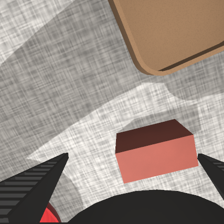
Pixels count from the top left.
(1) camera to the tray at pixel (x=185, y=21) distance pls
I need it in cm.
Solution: 18 centimetres.
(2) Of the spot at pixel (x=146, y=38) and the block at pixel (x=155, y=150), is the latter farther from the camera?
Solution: No.
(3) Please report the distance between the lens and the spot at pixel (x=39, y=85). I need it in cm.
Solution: 21 centimetres.
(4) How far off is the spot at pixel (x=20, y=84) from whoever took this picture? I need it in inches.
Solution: 8 inches.
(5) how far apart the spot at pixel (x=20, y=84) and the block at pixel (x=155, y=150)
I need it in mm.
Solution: 184 millimetres.
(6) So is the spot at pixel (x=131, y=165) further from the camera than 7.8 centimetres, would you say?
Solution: Yes.
